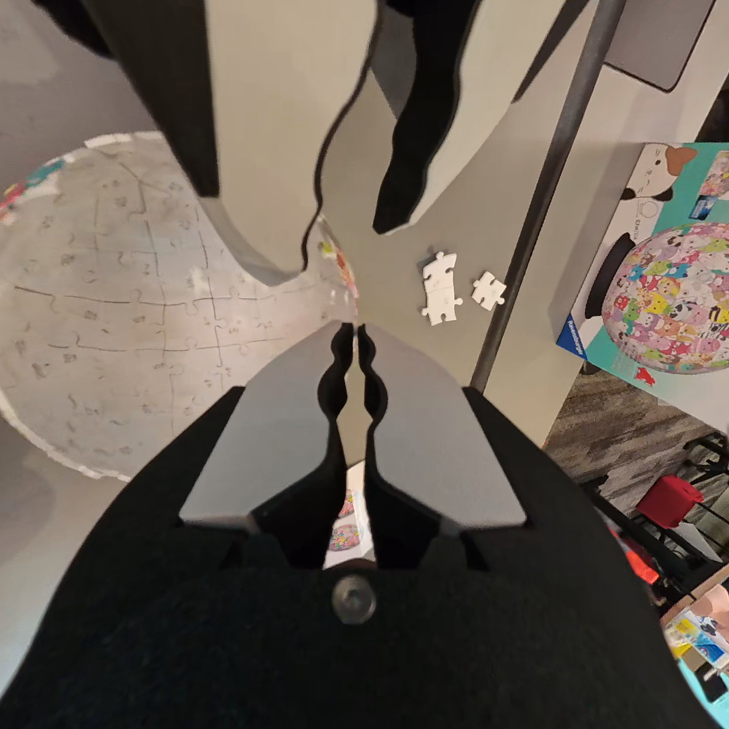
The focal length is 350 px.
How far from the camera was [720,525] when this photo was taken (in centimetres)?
399.2

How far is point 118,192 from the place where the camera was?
0.119 metres

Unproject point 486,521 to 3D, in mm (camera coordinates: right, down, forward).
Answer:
(22, 28, 64)

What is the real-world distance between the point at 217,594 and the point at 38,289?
0.114 meters

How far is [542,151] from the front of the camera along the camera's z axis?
0.842 feet

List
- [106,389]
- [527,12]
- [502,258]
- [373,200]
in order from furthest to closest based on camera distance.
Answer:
1. [502,258]
2. [373,200]
3. [106,389]
4. [527,12]

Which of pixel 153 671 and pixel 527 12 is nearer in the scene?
pixel 153 671

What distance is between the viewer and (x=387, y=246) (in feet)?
0.787

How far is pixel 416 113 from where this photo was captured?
90mm

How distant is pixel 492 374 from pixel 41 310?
0.347 metres

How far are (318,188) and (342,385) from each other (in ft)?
0.171

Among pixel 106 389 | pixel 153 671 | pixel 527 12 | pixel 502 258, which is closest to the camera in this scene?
pixel 153 671

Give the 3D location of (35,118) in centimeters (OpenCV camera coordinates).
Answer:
(-13.5, -10.1, 14.0)

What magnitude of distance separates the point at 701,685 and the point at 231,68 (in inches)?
202.26

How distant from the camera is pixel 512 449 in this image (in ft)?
0.257

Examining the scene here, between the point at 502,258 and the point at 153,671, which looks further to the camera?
the point at 502,258

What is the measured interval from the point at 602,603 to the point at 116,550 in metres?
0.077

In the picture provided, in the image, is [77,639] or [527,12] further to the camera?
[527,12]

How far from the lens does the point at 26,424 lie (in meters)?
0.098

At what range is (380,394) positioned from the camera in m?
0.094

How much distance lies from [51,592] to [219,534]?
1.029 feet

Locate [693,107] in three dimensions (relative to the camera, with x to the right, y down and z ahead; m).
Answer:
(0.282, -0.221, 0.302)

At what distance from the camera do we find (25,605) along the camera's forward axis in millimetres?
253
